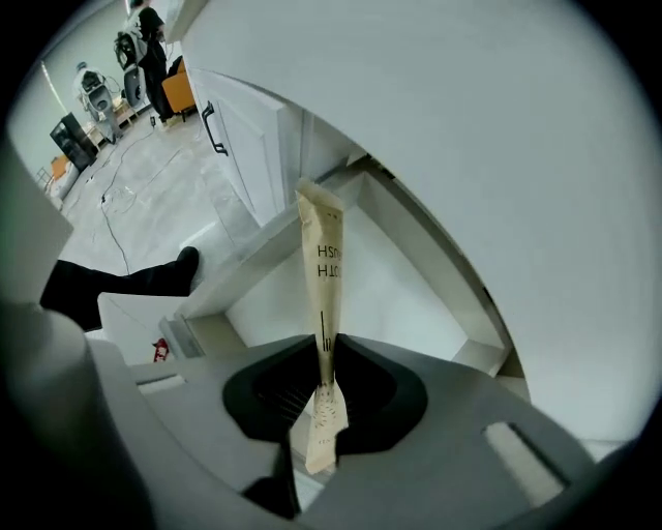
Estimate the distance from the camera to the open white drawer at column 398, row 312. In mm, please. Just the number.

154

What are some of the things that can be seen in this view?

A paper packet, black gripper jaws, an open drawer, a white cabinet door, cables on the floor and people in the background are in view.

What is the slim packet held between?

The black gripper jaws

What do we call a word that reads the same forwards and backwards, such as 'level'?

A word that reads the same in both directions is called a palindrome.

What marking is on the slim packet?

It has dark printed lettering that appears upside down.

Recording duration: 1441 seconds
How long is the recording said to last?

The recording is said to last 1441 seconds.

